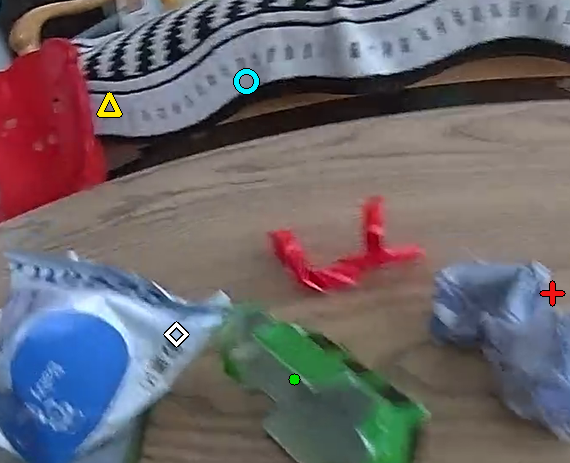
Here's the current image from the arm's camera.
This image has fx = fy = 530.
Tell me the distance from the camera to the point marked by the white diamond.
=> around 0.169 meters
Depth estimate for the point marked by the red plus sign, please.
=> around 0.173 meters
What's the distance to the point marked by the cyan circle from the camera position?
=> around 0.908 meters
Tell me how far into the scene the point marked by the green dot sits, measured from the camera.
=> around 0.139 meters
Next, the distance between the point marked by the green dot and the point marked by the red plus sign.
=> around 0.103 meters
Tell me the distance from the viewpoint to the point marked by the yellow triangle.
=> around 0.995 meters
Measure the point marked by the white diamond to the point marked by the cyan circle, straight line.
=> around 0.799 meters
